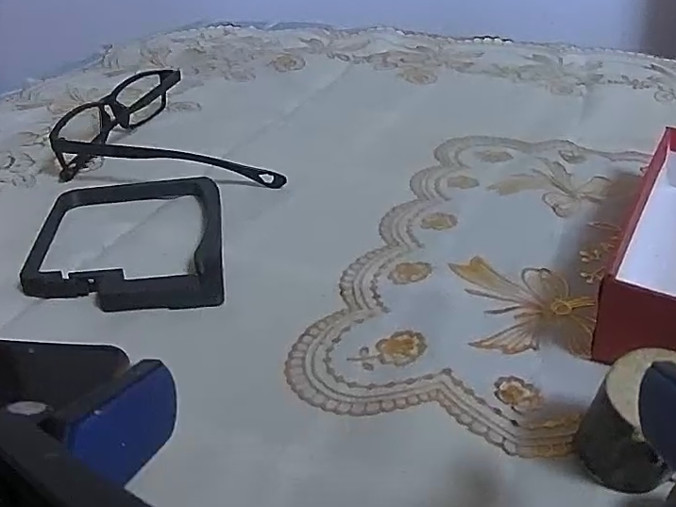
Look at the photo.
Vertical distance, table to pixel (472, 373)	0.0 cm
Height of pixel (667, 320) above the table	2.4 cm
